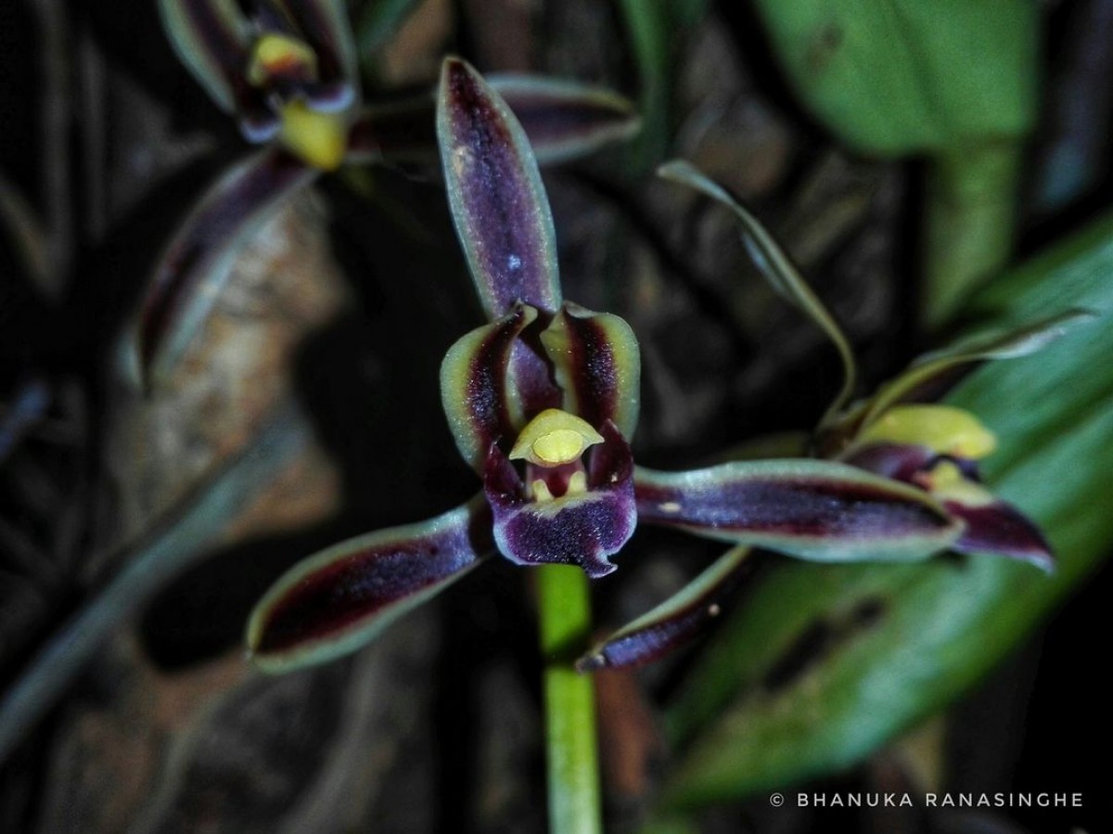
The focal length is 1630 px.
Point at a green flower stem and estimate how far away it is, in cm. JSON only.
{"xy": [569, 700], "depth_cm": 9.7}
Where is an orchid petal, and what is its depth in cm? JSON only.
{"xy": [800, 509], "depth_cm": 10.0}
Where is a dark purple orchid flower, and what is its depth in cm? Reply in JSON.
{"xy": [558, 432], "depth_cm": 9.4}
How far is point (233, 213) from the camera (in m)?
0.12
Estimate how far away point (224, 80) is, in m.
0.12
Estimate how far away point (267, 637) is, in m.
0.10
